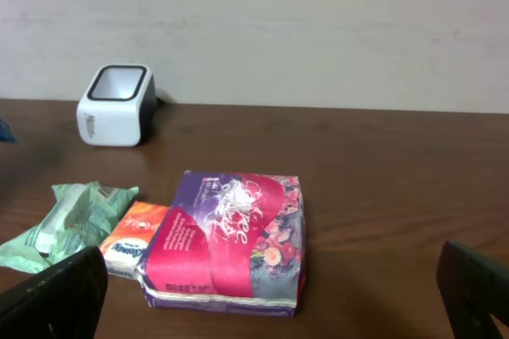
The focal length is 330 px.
From the fingertips, the distance to the green packet comes to 252 millimetres.
